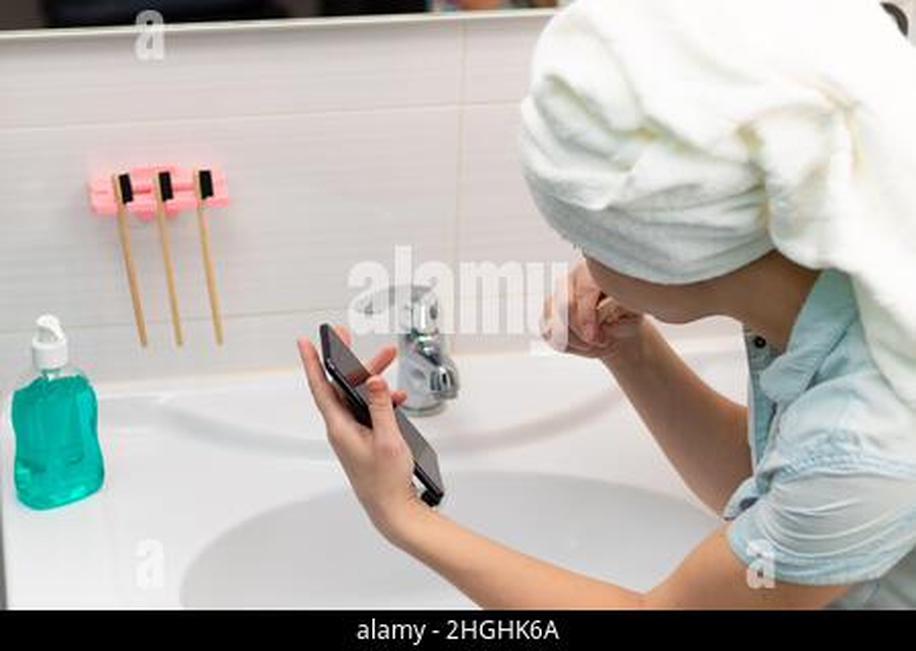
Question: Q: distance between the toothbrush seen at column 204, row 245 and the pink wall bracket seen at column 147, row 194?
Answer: Approximately 0.08 m.

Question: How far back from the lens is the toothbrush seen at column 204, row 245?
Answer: Approximately 1.85 m.

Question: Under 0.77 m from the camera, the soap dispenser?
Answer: No.

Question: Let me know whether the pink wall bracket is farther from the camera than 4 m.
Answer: No.

